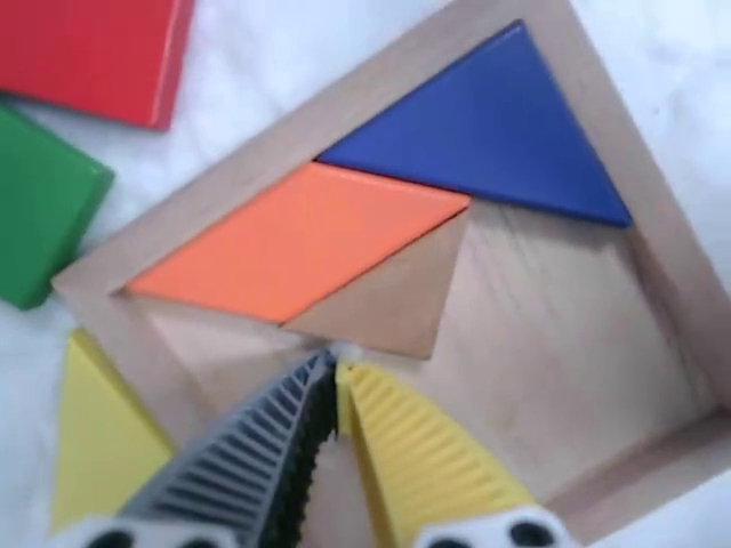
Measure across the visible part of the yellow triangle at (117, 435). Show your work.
Actual size ≈ 2.3 cm
Opposite edges: (58, 430), (165, 440)
Size in the image = √((165 - 58)² + (440 - 430)²) = 107 px
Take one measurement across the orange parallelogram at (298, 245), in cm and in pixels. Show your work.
Actual size ≈ 2.6 cm
Opposite edges: (264, 192), (330, 294)
Size in the image = √((330 - 264)² + (294 - 192)²) = 121 px
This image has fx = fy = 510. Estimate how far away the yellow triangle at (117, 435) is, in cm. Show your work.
Depth = focal length × actual size / size in the image = 510 × 2.3 / 107 = 11.0 cm
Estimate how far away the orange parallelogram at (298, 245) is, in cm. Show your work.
Depth = focal length × actual size / size in the image = 510 × 2.6 / 121 = 11.0 cm
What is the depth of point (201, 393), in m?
0.12
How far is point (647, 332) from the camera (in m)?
0.12
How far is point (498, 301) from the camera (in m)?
0.12
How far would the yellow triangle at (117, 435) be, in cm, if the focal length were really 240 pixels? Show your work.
Depth = focal length × actual size / size in the image = 240 × 2.3 / 107 = 5.2 cm
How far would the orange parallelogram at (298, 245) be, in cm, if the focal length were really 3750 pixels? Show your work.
Depth = focal length × actual size / size in the image = 3750 × 2.6 / 121 = 80.6 cm
